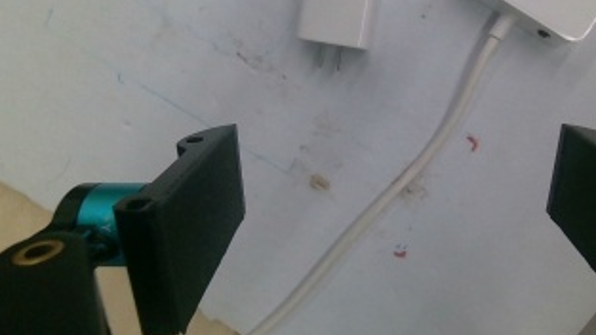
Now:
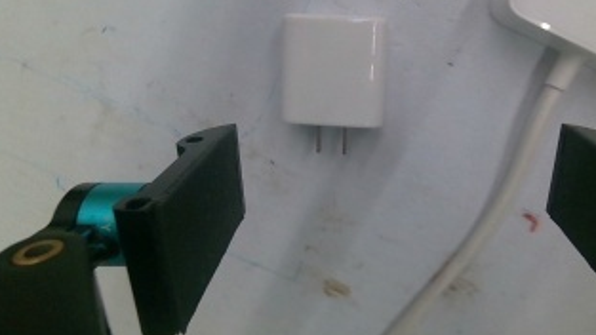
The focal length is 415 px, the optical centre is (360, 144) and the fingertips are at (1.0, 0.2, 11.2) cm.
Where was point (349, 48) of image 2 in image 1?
out of view
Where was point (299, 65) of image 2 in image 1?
out of view
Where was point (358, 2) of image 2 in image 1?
out of view
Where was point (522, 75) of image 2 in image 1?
[474, 29]
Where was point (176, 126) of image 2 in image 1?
[215, 41]
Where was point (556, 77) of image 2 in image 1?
[496, 29]
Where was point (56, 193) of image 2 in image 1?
[116, 84]
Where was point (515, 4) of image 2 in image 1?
out of view
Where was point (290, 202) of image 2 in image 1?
[293, 109]
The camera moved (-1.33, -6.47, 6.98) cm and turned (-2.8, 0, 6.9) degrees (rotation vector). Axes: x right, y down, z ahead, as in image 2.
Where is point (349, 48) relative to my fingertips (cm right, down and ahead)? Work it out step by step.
In image 1: out of view, so can't triangulate
Depth ≈ 17.8 cm
Right of the camera = (x - centre x) × depth / focal length = (349 - 360) × 17.8 / 415 = -0.5 cm
Down from the camera = (y - centre y) × depth / focal length = (48 - 144) × 17.8 / 415 = -4.1 cm
Offset = (right, down, depth) - fingertips = (-0.5, -4.1, 17.8) - (1.0, 0.2, 11.2) = (-1.5, -4.3, 6.6) cm
Would the fingertips close on that exact spot? no
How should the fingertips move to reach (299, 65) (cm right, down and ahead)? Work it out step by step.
In image 1: out of view, so can't triangulate
Depth ≈ 18.0 cm
Right of the camera = (x - centre x) × depth / focal length = (299 - 360) × 18.0 / 415 = -2.6 cm
Down from the camera = (y - centre y) × depth / focal length = (65 - 144) × 18.0 / 415 = -3.4 cm
Offset = (right, down, depth) - fingertips = (-2.6, -3.4, 18.0) - (1.0, 0.2, 11.2) = (-3.6, -3.6, 6.8) cm
Would the fingertips close on that exact spot? no
